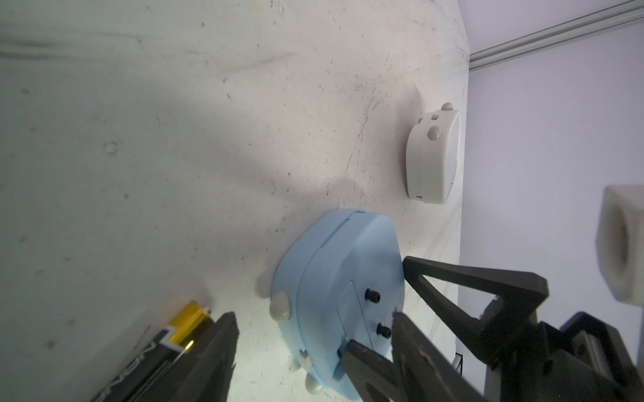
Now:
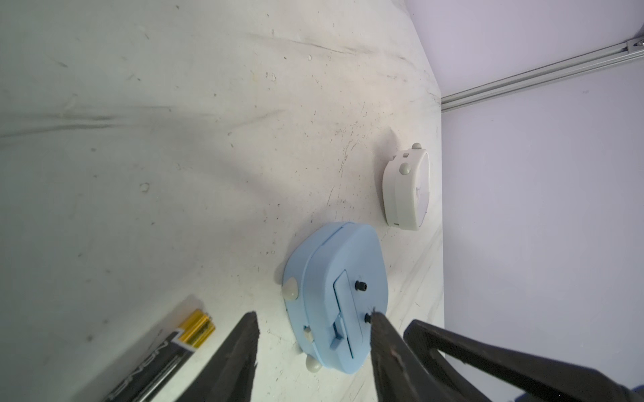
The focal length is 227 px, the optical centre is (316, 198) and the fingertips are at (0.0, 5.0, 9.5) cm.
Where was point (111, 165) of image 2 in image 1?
[57, 116]
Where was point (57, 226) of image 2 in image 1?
out of view
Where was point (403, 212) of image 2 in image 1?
[429, 184]
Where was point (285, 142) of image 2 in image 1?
[296, 96]
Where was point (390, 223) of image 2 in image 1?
[412, 196]
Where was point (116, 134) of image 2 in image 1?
[61, 70]
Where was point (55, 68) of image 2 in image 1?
out of view
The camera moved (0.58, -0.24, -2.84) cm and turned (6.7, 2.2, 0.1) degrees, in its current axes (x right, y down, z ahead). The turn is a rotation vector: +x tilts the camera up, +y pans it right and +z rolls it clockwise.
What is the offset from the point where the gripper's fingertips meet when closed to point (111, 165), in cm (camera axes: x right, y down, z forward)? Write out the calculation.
In image 1: (57, 116)
Lens distortion: small
Without the rotation = (57, 116) rotated by (-6.7, -2.2, -0.1) degrees = (46, 142)
Parallax in x = 46 − 111 = -65 px
Pixels from centre = 46 − 316 = -270 px
Depth = (focal length × move right − pixels from centre × move ahead) ÷ parallax = (227 × 0.58 − (-270) × (-2.84)) ÷ (-65) = (131.66 − 766.8) ÷ (-65) = -635.14 ÷ (-65) = 9.8 cm
Right of the camera = (x − centre x) × depth ÷ focal length = (111 − 316) × 9.8 ÷ 227 = -8.9 cm
Down from the camera = (y − centre y) × depth ÷ focal length = (165 − 198) × 9.8 ÷ 227 = -1.4 cm
From the fingertips = (right, down, depth) − fingertips = (-8.9, -1.4, 9.8) − (0.0, 5.0, 9.5) = (-8.9, -6.4, 0.3) cm
Between the fingers? no
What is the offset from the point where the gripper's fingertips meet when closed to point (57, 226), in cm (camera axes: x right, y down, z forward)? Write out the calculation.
In image 1: out of view, so can't triangulate
Depth by eye ≈ 8.3 cm
Right of the camera = (x − centre x) × depth ÷ focal length = (57 − 316) × 8.3 ÷ 227 = -9.5 cm
Down from the camera = (y − centre y) × depth ÷ focal length = (226 − 198) × 8.3 ÷ 227 = 1.0 cm
From the fingertips = (right, down, depth) − fingertips = (-9.5, 1.0, 8.3) − (0.0, 5.0, 9.5) = (-9.5, -4.0, -1.2) cm
Between the fingers? no
